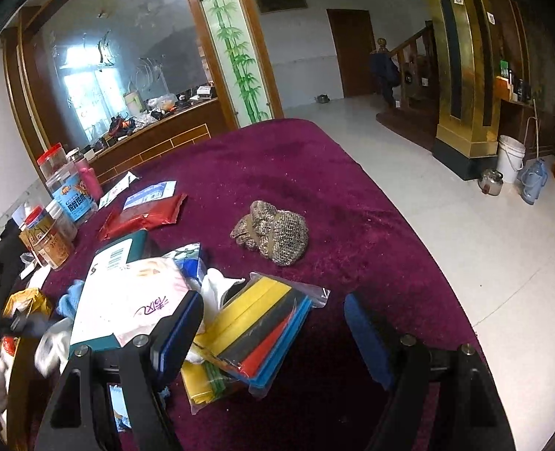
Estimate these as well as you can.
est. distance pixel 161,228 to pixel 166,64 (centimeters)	116.6
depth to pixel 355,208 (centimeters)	23.5
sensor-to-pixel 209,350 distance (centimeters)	11.4
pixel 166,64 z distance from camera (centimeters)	91.2
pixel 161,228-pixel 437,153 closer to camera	pixel 161,228
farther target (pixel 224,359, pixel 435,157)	pixel 435,157
